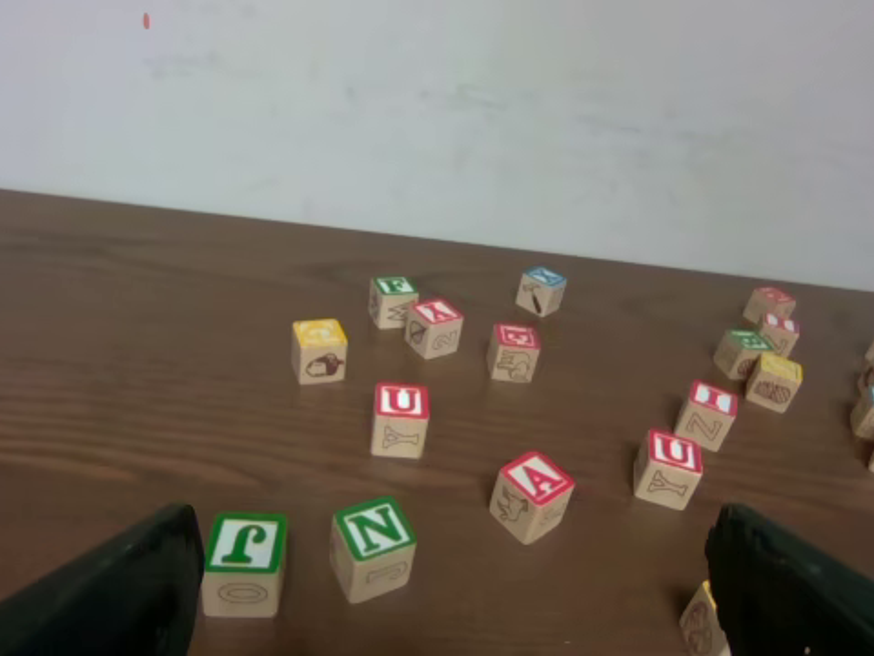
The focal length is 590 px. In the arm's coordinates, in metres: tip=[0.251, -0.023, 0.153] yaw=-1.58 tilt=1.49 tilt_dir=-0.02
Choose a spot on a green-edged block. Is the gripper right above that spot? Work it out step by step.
Green-edged block: pixel (246, 545)
Spot straight below the gripper: below the image
Gap right in the image ≈ -0.061 m
Gap up in the image ≈ 0.098 m
Image right, in the arm's axes = (cos(yaw), sin(yaw)) = (cos(-1.58), sin(-1.58)) = (-0.009, -1.000)
Image up, in the arm's axes = (-sin(yaw), cos(yaw)) = (1.000, -0.009)
Move = gap right × image right + gap up × image up = -0.061 × (-0.009, -1.000) + 0.098 × (1.000, -0.009) = (0.099, 0.060) m
Goal = tip + move = (0.251, -0.023) + (0.099, 0.060) = (0.350, 0.037) m
Distance to move = √(0.099² + 0.060²) = 0.116 m
Lined up (within 0.02 m)? 0.116 ≥ 0.02, so no
